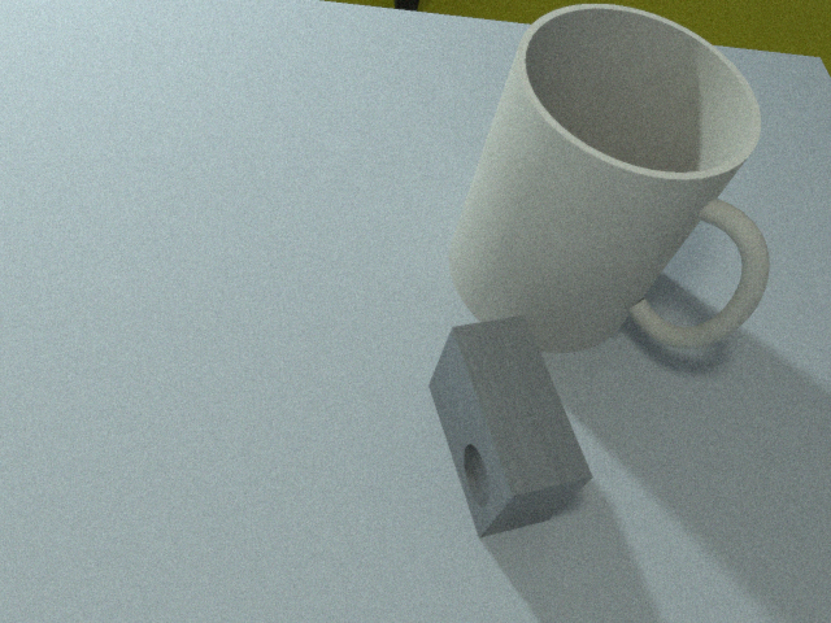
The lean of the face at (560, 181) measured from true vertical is 0 degrees.
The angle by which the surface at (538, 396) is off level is 0 degrees.
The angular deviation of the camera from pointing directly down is 35 degrees.
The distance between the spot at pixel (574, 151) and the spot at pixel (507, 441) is 10.9 cm.
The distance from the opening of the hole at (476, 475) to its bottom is 0.4 cm.
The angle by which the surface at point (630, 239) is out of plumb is 0 degrees.
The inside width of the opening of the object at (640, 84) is 9.2 cm.
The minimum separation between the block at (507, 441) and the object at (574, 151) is 2.1 cm.
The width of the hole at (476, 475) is 2.5 cm.
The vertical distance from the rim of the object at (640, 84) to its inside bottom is 11.9 cm.
